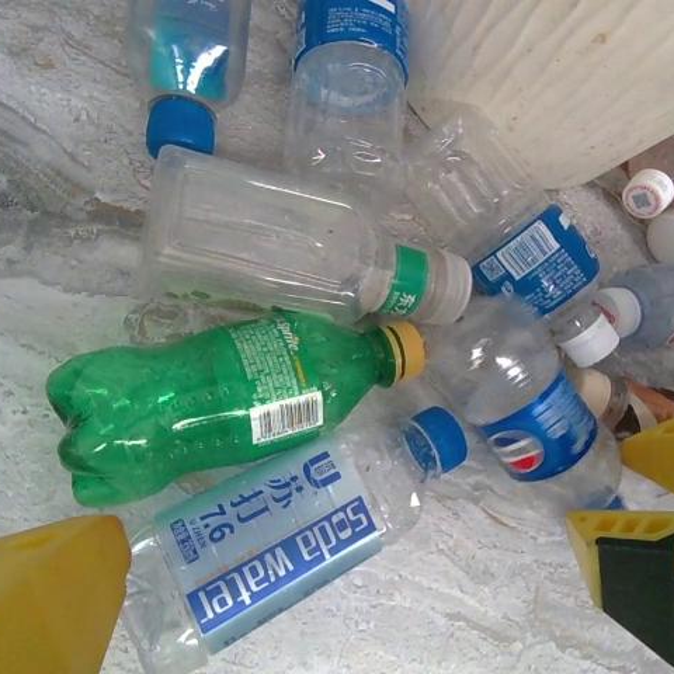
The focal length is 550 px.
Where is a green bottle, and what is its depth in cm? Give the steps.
Pixel: (205, 407)
Edges: (65, 435), (393, 368)
Size in pixels = sqrt((393 - 65)**2 + (435 - 368)**2) = 335 px
Real size ~ 13.9 cm
Distance = focal length * real size / size in pixels = 550 * 13.9 / 335 = 22.8 cm
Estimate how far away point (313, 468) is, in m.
0.226
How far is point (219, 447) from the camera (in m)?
0.220
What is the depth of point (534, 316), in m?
0.299
